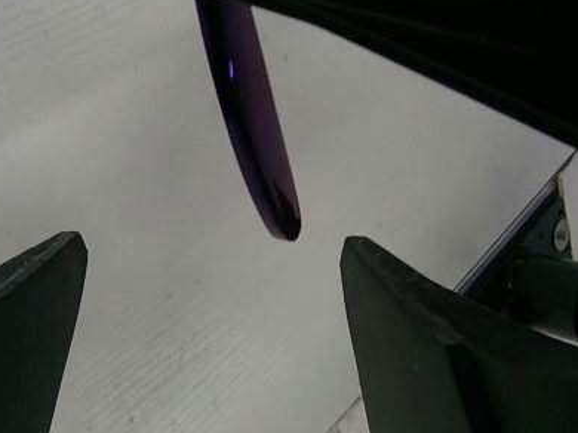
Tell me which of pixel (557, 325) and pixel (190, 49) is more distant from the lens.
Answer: pixel (557, 325)
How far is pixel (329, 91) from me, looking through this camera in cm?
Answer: 33.2 cm
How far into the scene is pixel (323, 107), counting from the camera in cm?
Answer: 33.0 cm
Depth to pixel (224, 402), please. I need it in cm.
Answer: 30.6 cm
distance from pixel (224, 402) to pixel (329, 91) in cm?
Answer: 18.0 cm
